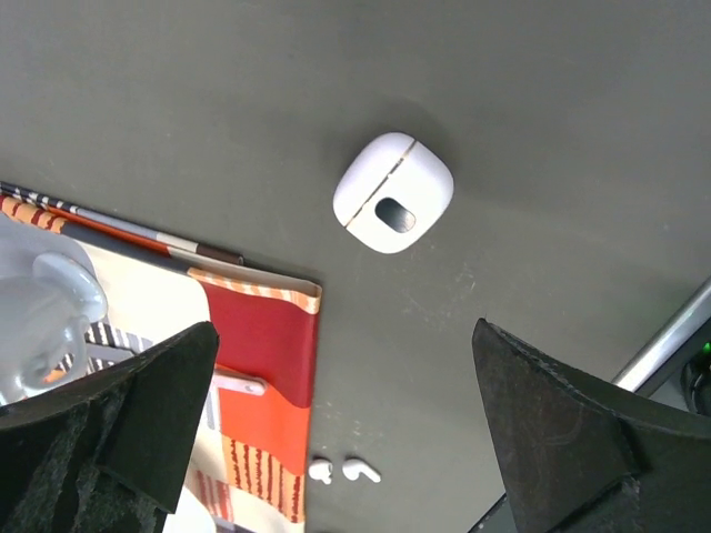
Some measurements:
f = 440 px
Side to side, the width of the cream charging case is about 0.044 m.
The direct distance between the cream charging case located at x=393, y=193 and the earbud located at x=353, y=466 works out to 0.244 m.
